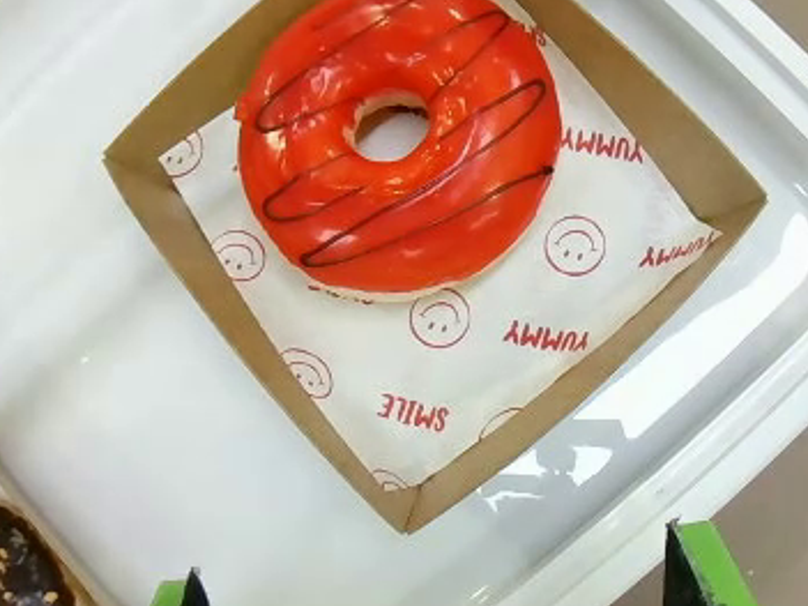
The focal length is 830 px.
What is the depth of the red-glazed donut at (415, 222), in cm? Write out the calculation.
Real span ≈ 8.8 cm
Edge pixels: (243, 174), (555, 96)
Span in the image = √((555 - 243)² + (174 - 96)²) = 322 px
Depth = focal length · real span / span in the image = 830 · 8.8 / 322 = 22.7 cm
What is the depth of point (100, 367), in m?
0.258
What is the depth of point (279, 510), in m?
0.243
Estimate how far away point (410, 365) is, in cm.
24.2
